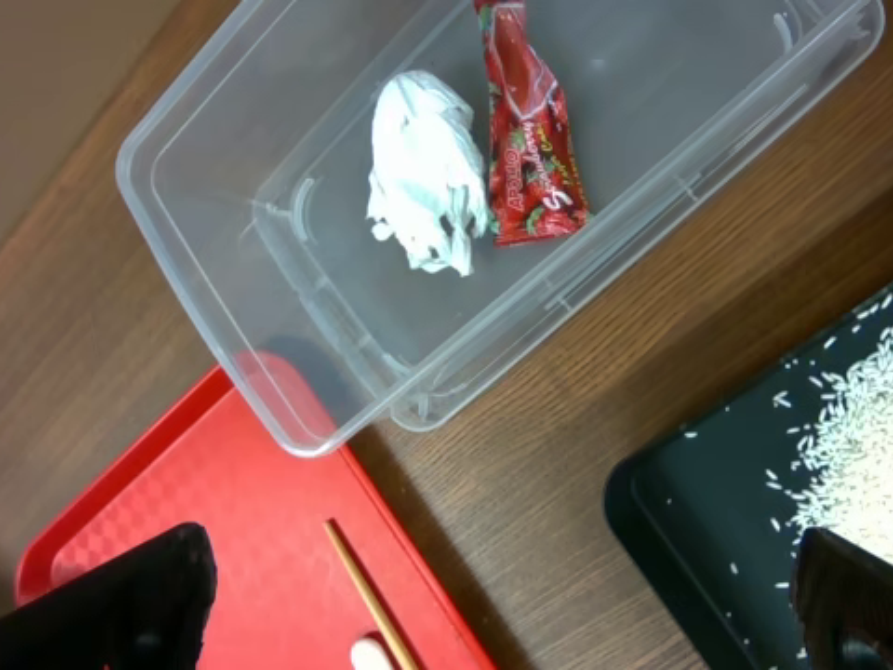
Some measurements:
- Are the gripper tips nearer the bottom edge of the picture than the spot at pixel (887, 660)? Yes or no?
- No.
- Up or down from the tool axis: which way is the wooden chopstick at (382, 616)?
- The gripper should go down.
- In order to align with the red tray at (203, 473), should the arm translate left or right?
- It's left for the red tray at (203, 473).
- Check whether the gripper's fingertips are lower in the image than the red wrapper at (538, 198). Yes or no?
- Yes.
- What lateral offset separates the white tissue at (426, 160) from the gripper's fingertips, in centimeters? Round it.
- Looks like 4 centimeters left.
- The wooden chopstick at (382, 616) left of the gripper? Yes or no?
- yes
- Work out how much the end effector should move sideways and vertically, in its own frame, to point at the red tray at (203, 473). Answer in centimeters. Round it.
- Go 20 centimeters left and 18 centimeters down.
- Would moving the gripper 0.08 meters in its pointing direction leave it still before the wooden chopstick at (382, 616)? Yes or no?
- yes
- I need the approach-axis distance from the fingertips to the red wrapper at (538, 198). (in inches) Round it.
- Around 9 inches to go.
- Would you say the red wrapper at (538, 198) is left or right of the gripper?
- Right, that's it.
